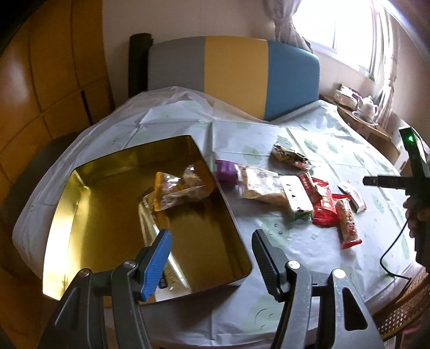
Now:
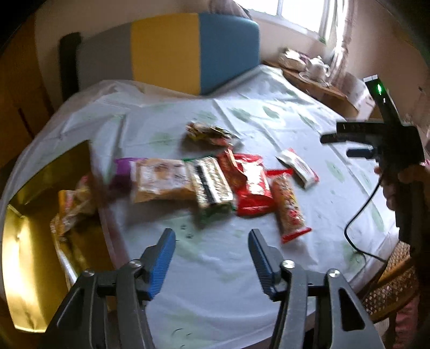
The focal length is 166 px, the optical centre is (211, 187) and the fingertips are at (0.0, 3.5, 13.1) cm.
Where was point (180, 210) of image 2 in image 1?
[273, 212]
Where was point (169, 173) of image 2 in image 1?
[269, 180]
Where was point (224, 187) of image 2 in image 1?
[307, 200]
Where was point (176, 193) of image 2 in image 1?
[273, 197]
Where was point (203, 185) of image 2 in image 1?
[293, 195]
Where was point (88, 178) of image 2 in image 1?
[194, 168]
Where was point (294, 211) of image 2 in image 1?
[352, 225]
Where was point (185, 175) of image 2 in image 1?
[280, 185]
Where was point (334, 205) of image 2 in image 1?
[376, 230]
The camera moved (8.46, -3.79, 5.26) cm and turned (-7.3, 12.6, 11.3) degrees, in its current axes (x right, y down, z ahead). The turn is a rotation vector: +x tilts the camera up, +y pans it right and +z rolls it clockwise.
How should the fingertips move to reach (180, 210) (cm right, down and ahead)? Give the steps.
Match in image 1: (273, 212)
Lens distortion: too large to triangulate
Depth ~ 21.2 cm
Right of the camera = (x - centre x) * depth / focal length = (180 - 211) * 21.2 / 166 = -4.0 cm
Down from the camera = (y - centre y) * depth / focal length = (210 - 187) * 21.2 / 166 = 2.9 cm
From the fingertips = (right, down, depth) - fingertips = (-4.0, 2.9, 21.2) - (0.0, 3.5, 13.1) = (-4.0, -0.6, 8.1) cm
If I closed now, would that point be between the fingertips? no
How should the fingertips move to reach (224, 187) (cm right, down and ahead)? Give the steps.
Match in image 1: (307, 200)
Lens distortion: too large to triangulate
Depth ~ 22.0 cm
Right of the camera = (x - centre x) * depth / focal length = (224 - 211) * 22.0 / 166 = 1.7 cm
Down from the camera = (y - centre y) * depth / focal length = (187 - 187) * 22.0 / 166 = 0.0 cm
From the fingertips = (right, down, depth) - fingertips = (1.7, 0.0, 22.0) - (0.0, 3.5, 13.1) = (1.7, -3.5, 8.9) cm
If I closed now, would that point be between the fingertips? no
